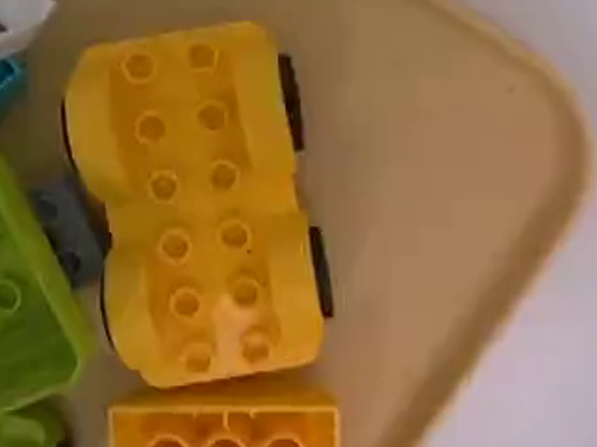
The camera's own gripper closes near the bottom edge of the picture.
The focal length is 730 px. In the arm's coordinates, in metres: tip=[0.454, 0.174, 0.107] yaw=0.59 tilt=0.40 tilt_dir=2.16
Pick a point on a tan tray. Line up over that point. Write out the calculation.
Tan tray: pixel (571, 125)
Spot straight below the gripper: (338, 269)
Error right in the picture ≈ 0.071 m
Error up in the picture ≈ 0.044 m
Picture right, in the arm's axes = (cos(yaw), sin(yaw)) = (cos(0.59), sin(0.59)) = (0.831, 0.556)
Picture up, in the arm's axes = (-sin(yaw), cos(yaw)) = (-0.556, 0.831)
Move = error right * picture right + error up * picture up = 0.071 * (0.831, 0.556) + 0.044 * (-0.556, 0.831) = (0.035, 0.076) m
Goal = tip + move = (0.454, 0.174) + (0.035, 0.076) = (0.489, 0.250) m
Distance to move = sqrt(0.035^2 + 0.076^2) = 0.084 m
Lined up before the move (within 0.02 m)? 0.084 >= 0.02, so no
